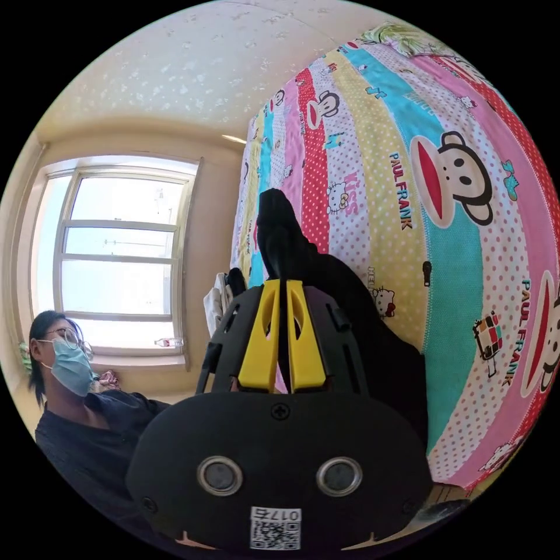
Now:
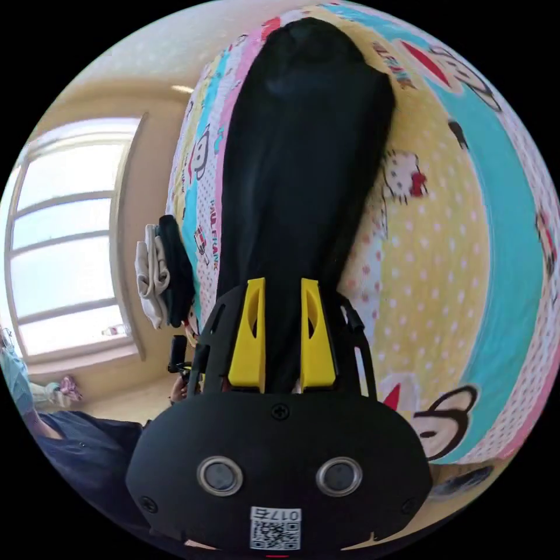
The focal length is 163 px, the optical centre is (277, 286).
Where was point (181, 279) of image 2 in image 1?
hidden
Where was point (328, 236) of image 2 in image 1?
[355, 309]
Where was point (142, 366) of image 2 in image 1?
[186, 375]
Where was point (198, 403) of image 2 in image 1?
on the gripper
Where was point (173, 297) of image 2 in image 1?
hidden
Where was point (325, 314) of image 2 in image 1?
moved
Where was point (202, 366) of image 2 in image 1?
on the gripper
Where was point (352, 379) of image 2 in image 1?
on the gripper
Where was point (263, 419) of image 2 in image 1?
on the gripper
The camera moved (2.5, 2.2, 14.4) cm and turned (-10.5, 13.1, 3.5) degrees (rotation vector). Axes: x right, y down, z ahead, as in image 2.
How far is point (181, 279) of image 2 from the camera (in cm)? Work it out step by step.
Match in image 1: hidden, so can't triangulate
Depth ≈ 35.6 cm
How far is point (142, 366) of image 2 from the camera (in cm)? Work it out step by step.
Match in image 1: (186, 375)
Lens distortion: too large to triangulate
Depth ≈ 75.1 cm
